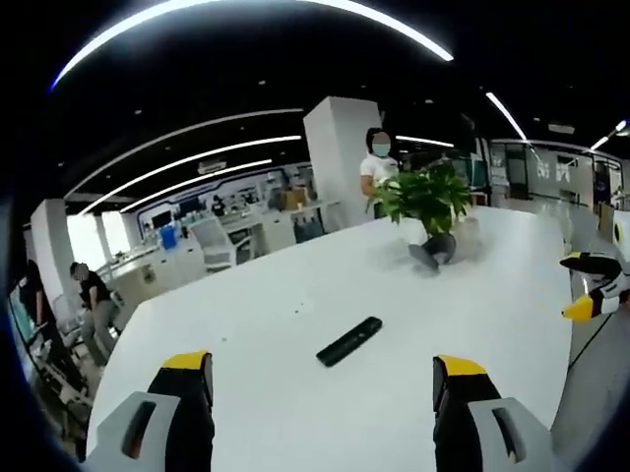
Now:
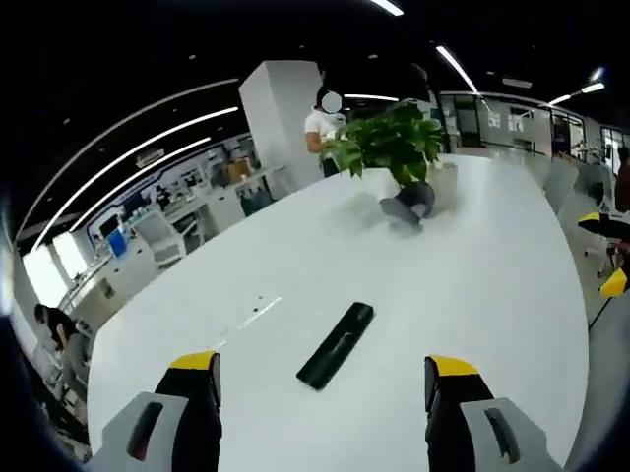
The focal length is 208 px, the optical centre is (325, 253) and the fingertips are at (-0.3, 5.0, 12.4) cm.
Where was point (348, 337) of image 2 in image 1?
[361, 337]
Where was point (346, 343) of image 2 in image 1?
[357, 341]
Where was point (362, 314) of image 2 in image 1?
[374, 325]
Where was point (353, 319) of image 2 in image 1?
[367, 327]
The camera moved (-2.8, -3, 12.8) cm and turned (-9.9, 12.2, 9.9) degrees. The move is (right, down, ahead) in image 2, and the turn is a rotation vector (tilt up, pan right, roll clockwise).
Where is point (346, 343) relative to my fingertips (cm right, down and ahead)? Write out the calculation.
In image 1: (357, 341)
Lens distortion: small
With the camera's turn undone = (357, 341) rotated by (9.9, -12.2, -9.9) degrees = (323, 298)
Parallax in y = 298 - 343 = -45 px
Pixels from centre = 298 - 253 = 45 px
Depth = (focal length * move down - pixels from centre * move ahead) / parallax = (208 * (-3) - 45 * 12.8) / (-45) = (-624 - 576) / (-45) = -1200 / (-45) = 26.7 cm
Right of the camera ≈ 2.8 cm
Down from the camera ≈ 12.5 cm
From the fingertips = (right, down, depth) - fingertips = (2.8, 12.5, 26.7) - (-0.3, 5.0, 12.4) = (3.1, 7.5, 14.3) cm
Between the fingers? no
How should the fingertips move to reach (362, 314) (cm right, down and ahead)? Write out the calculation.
In image 1: (374, 325)
Lens distortion: too large to triangulate
Depth by eye ≈ 30.2 cm
Right of the camera ≈ 5.6 cm
Down from the camera ≈ 9.2 cm
From the fingertips = (right, down, depth) - fingertips = (5.6, 9.2, 30.2) - (-0.3, 5.0, 12.4) = (5.9, 4.2, 17.8) cm
Between the fingers? no
